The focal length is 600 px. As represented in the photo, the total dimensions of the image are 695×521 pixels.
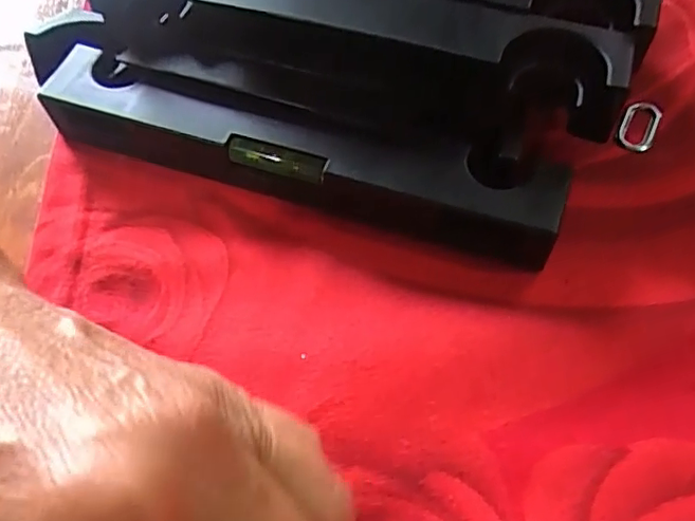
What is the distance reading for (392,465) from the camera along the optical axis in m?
0.17

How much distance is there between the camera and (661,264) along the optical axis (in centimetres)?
20.3

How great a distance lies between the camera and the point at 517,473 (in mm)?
173

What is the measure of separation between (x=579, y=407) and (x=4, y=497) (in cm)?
14.9

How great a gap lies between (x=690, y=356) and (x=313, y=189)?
13.5 cm

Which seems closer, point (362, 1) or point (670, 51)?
point (362, 1)

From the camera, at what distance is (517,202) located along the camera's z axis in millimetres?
196

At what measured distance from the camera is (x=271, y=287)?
8.13 inches

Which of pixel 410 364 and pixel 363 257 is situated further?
pixel 363 257

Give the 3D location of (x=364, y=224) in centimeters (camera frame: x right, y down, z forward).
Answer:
(0.6, -1.3, 21.7)

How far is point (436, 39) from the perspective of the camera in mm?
195

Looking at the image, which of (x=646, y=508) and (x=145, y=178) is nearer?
(x=646, y=508)

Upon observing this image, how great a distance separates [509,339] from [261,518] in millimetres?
97

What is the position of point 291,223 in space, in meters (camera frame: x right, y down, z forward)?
(-0.021, -0.014, 0.222)

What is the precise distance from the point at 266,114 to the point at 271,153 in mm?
16

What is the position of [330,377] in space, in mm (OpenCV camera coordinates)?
(-5, 36, 184)

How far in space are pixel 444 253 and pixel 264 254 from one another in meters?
0.06

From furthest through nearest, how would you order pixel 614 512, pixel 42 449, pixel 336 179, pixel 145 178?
pixel 145 178, pixel 336 179, pixel 614 512, pixel 42 449

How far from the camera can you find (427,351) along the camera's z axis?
0.19 m

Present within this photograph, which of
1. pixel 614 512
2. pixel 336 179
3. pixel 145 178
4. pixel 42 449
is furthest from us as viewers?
pixel 145 178

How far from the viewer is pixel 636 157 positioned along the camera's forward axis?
22.9 cm

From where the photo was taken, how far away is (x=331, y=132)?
21.2cm
